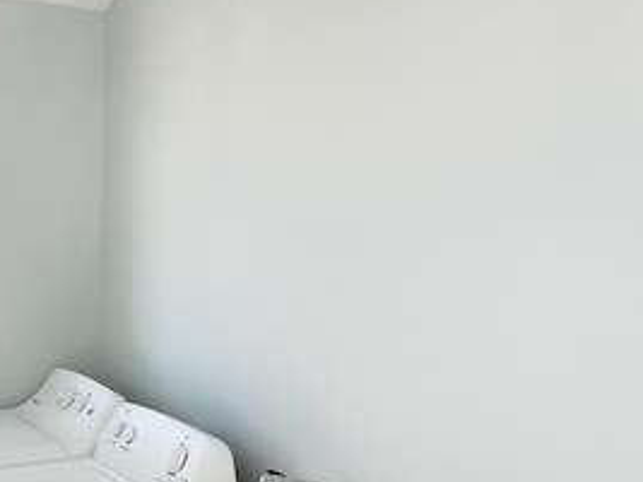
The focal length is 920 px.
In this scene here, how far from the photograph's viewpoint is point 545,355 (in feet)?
5.41

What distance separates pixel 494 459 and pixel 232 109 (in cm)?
131

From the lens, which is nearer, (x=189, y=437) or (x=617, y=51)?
(x=617, y=51)

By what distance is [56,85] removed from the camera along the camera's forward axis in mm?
3400

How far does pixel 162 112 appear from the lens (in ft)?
9.98

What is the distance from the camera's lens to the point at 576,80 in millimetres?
1598

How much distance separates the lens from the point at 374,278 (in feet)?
6.79

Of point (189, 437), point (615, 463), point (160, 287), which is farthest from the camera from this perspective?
point (160, 287)

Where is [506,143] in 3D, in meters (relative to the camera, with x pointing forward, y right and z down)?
(1.73, 0.34, -0.18)

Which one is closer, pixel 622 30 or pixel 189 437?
pixel 622 30

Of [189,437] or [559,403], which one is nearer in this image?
[559,403]

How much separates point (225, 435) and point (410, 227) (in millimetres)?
1012

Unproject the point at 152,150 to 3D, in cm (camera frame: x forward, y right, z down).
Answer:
(311, -57, -30)

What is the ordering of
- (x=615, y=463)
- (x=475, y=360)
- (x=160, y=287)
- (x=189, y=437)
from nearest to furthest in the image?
1. (x=615, y=463)
2. (x=475, y=360)
3. (x=189, y=437)
4. (x=160, y=287)

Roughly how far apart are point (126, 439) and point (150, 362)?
54cm

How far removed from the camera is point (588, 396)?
61.6 inches

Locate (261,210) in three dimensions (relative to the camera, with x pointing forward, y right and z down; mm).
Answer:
(2486, -165, -80)

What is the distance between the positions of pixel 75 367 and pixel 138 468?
3.47 feet

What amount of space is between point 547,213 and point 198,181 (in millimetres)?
1390

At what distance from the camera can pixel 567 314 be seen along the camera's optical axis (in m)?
1.61

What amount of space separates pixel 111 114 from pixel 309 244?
1.44 meters

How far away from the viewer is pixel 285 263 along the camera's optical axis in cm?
238

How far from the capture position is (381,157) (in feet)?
6.71
